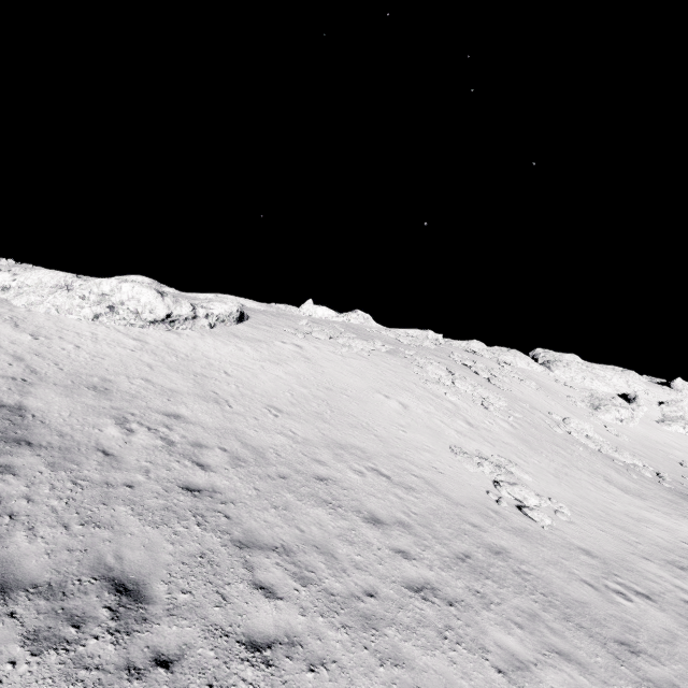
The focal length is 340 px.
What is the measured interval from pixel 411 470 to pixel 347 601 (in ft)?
25.5

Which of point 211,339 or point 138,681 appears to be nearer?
point 138,681

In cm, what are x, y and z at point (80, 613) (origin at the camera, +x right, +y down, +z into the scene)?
(-373, 381, 486)

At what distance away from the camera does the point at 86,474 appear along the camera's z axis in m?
7.68

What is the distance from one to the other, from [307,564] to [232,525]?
1.91m

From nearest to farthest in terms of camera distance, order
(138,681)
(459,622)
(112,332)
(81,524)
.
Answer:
(138,681), (81,524), (459,622), (112,332)

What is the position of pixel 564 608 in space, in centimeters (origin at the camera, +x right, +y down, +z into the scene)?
(591, 708, 920)

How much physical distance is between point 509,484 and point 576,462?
1079 centimetres

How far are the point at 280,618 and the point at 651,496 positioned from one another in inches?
1070

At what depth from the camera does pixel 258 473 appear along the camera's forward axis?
404 inches

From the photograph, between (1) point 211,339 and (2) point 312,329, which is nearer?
(1) point 211,339

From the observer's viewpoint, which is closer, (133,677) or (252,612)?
(133,677)

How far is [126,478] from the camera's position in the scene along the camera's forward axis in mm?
8031

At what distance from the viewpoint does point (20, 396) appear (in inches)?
391

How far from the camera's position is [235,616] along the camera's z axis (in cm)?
569

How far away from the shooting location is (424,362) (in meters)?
29.6

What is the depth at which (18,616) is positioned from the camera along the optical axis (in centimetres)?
454

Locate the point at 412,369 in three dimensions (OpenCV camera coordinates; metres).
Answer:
(5.64, 2.09, 28.41)

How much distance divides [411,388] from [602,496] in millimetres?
12133

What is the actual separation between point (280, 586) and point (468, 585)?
16.9 ft

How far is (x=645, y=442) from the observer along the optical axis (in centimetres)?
4331

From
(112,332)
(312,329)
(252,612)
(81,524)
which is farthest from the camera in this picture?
(312,329)

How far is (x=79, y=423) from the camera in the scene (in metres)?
9.61
